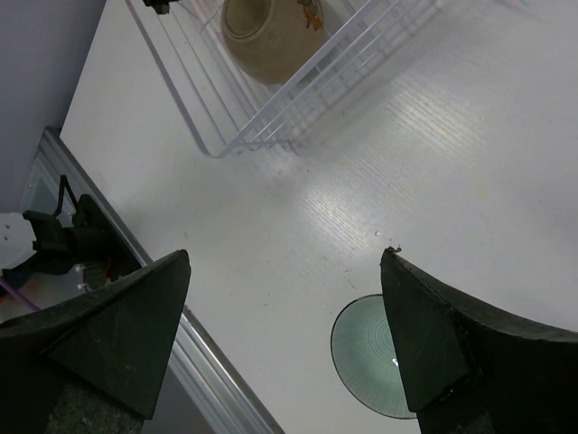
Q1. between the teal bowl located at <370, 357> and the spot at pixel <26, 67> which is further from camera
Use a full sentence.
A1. Ranking the teal bowl located at <370, 357> and the spot at pixel <26, 67> by depth, the farther comes out as the spot at pixel <26, 67>.

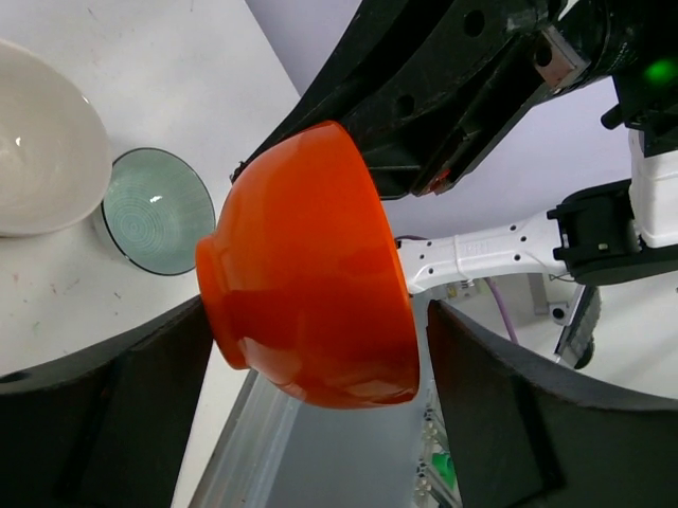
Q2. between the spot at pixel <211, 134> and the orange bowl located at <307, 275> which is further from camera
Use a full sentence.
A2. Ranking the spot at pixel <211, 134> and the orange bowl located at <307, 275> by depth, the farther comes out as the spot at pixel <211, 134>.

